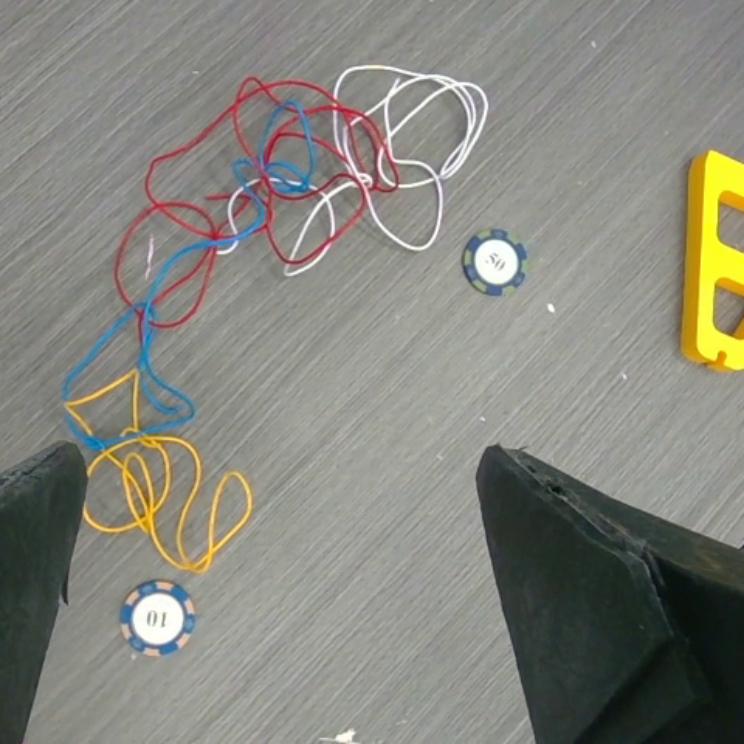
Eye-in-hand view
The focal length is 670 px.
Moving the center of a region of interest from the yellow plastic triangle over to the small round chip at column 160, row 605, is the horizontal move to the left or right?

Left.

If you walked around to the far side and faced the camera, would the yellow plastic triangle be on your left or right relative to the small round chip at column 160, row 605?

Left.

